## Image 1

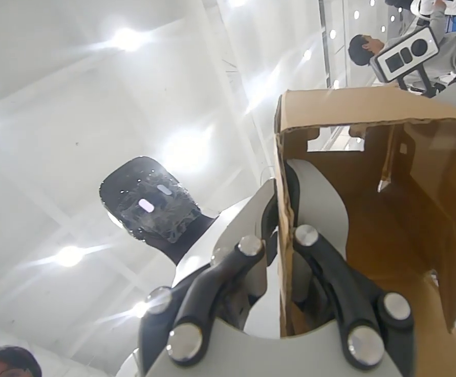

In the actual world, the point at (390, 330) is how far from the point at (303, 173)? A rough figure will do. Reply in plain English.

Close to 7 centimeters.

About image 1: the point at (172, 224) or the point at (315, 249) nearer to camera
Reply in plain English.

That would be the point at (315, 249).

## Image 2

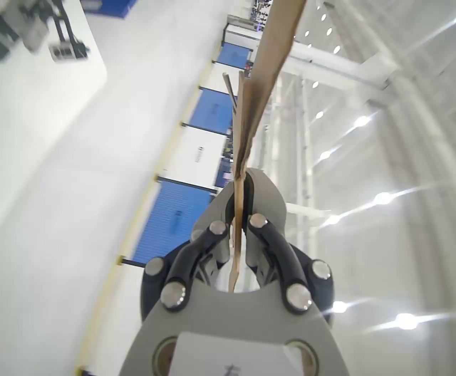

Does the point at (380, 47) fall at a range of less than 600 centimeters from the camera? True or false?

true

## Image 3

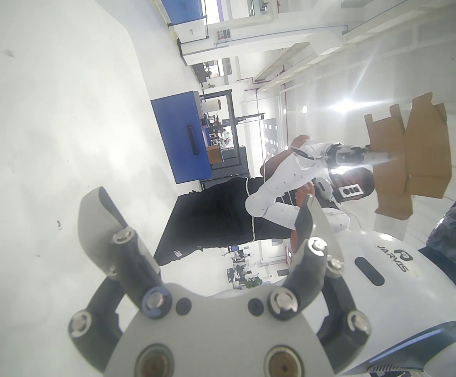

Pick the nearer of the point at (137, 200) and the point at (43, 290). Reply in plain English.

Going with the point at (43, 290).

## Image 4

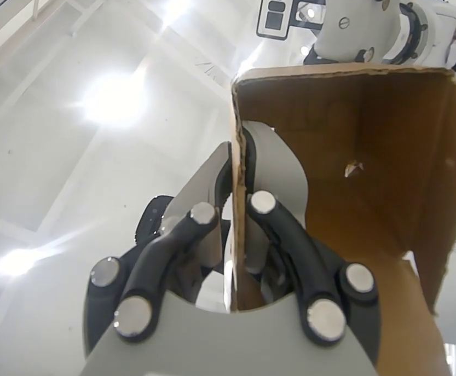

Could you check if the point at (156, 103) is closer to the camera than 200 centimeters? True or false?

false

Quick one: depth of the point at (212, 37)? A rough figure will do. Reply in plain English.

The point at (212, 37) sits about 414 centimeters away.

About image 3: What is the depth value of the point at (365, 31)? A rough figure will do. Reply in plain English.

Looks like 362 centimeters.

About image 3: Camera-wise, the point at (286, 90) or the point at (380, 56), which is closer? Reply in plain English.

The closer one is the point at (380, 56).

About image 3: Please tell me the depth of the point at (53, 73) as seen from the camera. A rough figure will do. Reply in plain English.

Maybe 22 centimeters.

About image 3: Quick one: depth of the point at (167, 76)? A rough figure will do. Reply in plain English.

About 352 centimeters from the camera.

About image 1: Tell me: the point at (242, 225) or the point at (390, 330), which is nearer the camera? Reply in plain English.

The point at (390, 330) is closest.

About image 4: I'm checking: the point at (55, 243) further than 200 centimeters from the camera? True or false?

true

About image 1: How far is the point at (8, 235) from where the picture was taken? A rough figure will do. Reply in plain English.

Approximately 294 centimeters.

